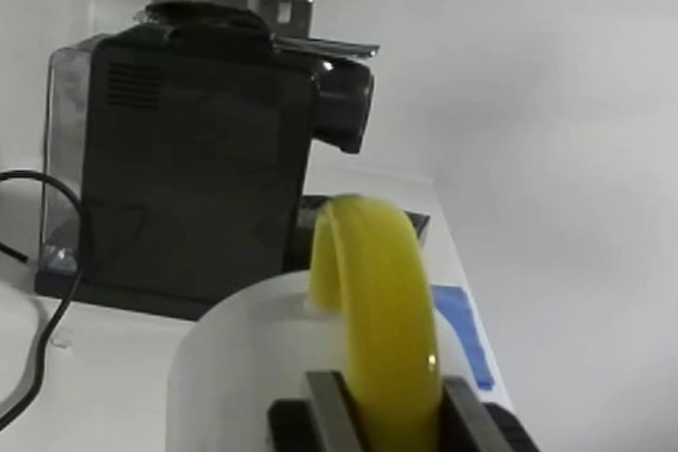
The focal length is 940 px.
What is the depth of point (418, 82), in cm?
140.8
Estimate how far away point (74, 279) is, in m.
0.856
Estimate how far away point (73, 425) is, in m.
0.663
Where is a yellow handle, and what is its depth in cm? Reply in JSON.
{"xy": [371, 281], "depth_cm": 16.2}
